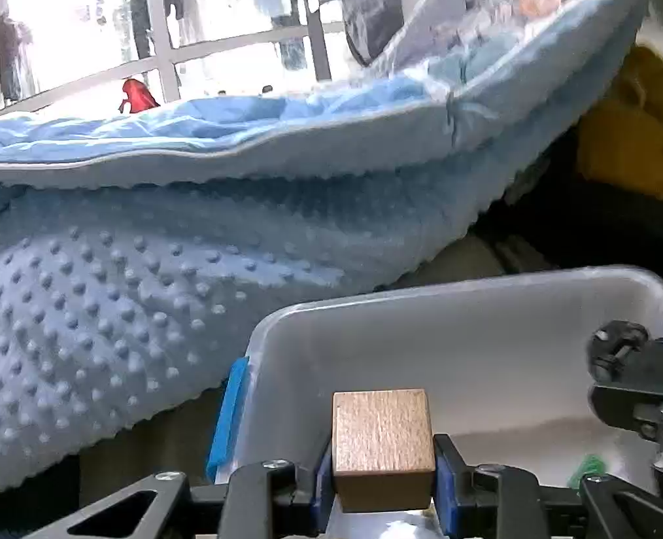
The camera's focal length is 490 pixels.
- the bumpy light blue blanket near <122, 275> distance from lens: 33.2cm
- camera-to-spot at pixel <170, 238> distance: 34.3cm
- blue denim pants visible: No
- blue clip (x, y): <227, 422>
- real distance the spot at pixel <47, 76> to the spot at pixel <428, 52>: 236.8cm
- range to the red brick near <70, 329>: Red brick not visible
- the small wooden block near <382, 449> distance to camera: 12.7cm
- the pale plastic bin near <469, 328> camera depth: 32.0cm
